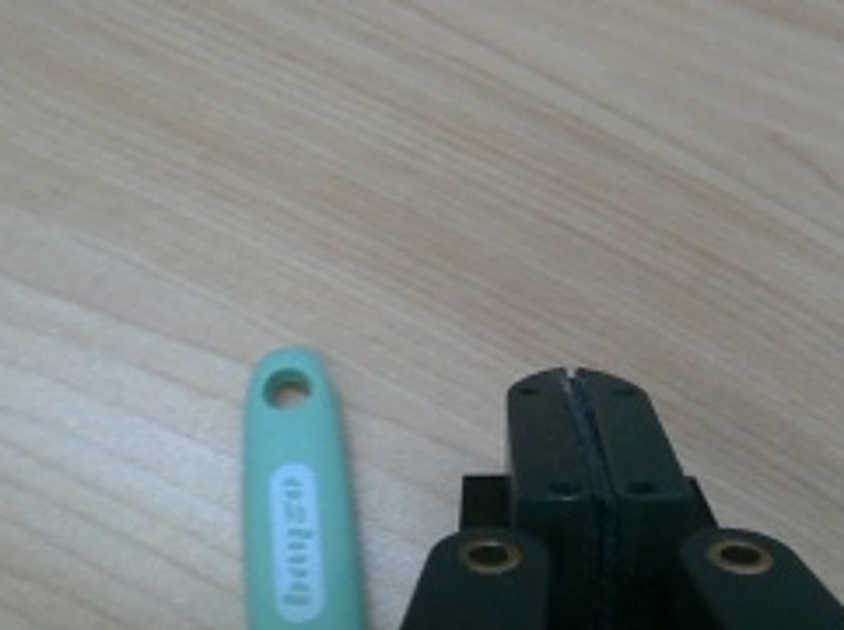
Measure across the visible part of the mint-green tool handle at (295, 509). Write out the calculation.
True size ≈ 1.8 cm
Edge pixels: (243, 513), (355, 506)
Apparent size = √((355 − 243)² + (513 − 506)²) = 112 px
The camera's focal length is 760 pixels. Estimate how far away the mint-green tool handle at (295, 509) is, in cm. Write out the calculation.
Depth = focal length × true size ÷ apparent size = 760 × 1.8 ÷ 112 = 12.2 cm
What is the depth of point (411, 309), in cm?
14.4
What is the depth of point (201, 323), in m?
0.138
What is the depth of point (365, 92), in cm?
16.5
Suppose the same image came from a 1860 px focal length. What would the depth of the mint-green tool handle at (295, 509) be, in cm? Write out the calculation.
Depth = focal length × true size ÷ apparent size = 1860 × 1.8 ÷ 112 = 29.9 cm
